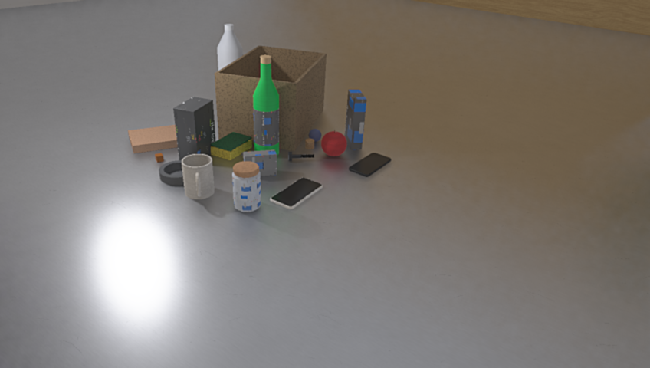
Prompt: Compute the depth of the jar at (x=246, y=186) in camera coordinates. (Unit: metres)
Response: 1.14 m

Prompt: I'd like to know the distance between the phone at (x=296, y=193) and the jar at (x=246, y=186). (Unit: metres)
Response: 0.16 m

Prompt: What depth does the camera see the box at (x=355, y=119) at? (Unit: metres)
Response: 1.47 m

